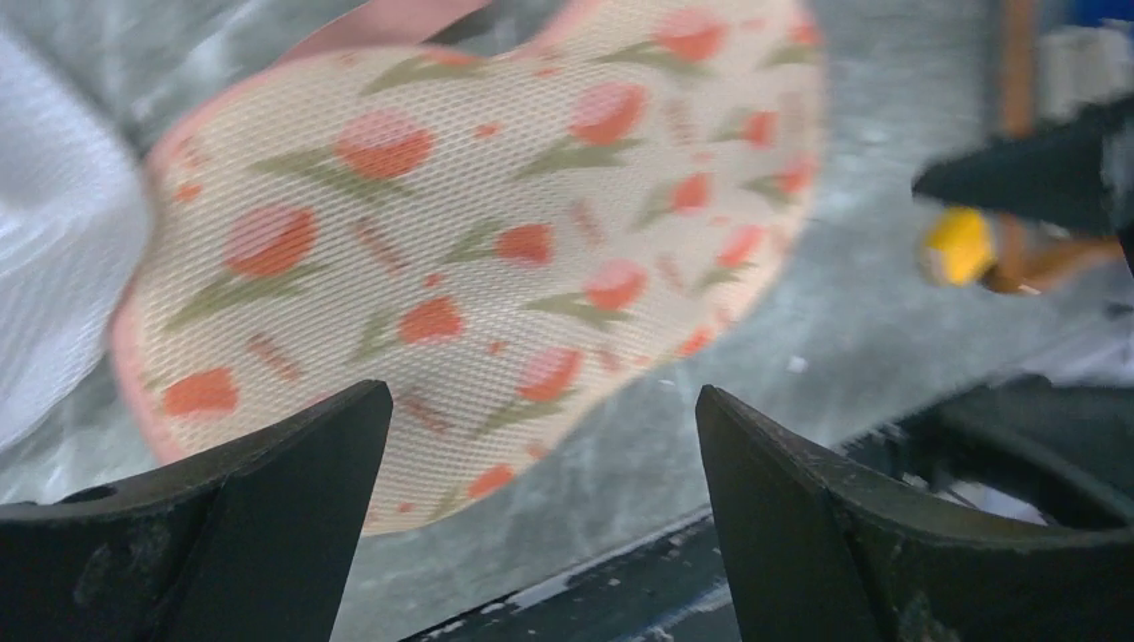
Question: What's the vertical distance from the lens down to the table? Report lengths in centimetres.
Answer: It's 24.7 cm up.

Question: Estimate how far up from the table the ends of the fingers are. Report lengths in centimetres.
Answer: I'd estimate 11.8 cm.

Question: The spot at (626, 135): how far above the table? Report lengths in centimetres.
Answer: Its height is 6.0 cm.

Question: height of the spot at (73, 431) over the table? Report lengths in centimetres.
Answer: It's 0.0 cm up.

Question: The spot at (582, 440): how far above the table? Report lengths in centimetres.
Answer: Its height is 0.0 cm.

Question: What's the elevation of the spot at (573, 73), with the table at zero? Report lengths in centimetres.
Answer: Its height is 5.7 cm.

